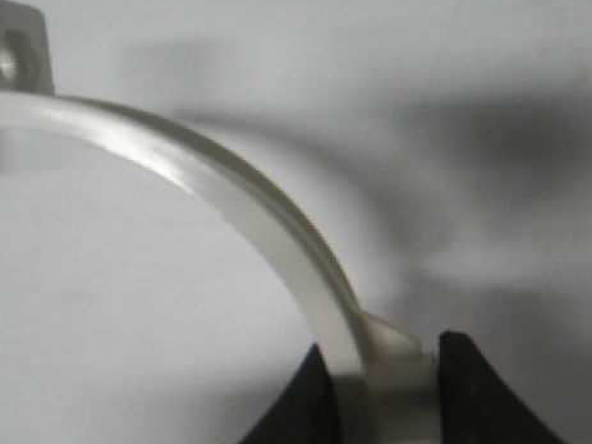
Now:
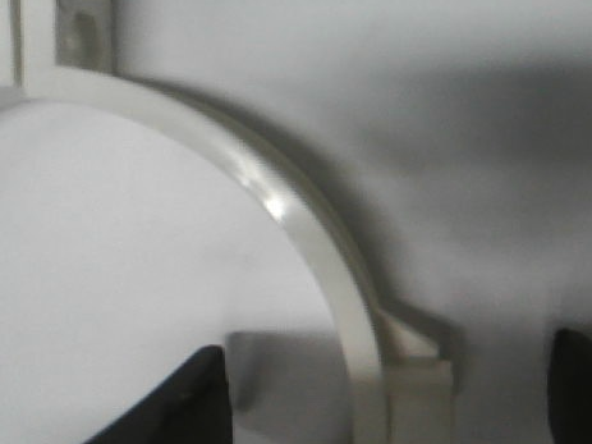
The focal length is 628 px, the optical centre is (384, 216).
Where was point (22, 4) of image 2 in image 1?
out of view
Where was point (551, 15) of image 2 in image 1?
[320, 101]
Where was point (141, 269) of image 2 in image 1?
[7, 311]
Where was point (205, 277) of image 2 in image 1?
[59, 315]
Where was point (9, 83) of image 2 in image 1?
out of view
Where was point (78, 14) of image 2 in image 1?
moved
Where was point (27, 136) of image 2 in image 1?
out of view
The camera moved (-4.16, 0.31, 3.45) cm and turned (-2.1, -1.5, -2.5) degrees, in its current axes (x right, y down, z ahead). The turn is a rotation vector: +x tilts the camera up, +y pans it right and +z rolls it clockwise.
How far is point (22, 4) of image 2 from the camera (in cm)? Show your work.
In image 1: out of view, so can't triangulate
Depth ≈ 10.5 cm
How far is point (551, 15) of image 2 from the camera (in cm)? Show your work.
In image 1: (320, 101)
Lens distortion: small
With the camera's turn undone = (320, 101) rotated by (2.1, 1.5, 2.5) degrees = (342, 75)
Shift in x = 342 - 551 = -209 px
Pixels from centre = 342 - 384 = -42 px
Depth = (focal length × move right - pixels from centre × move ahead) / shift = (628 × (-4.16) - (-42) × 3.45) / (-209) = (-2612.48 - (-144.9)) / (-209) = -2467.58 / (-209) = 11.8 cm
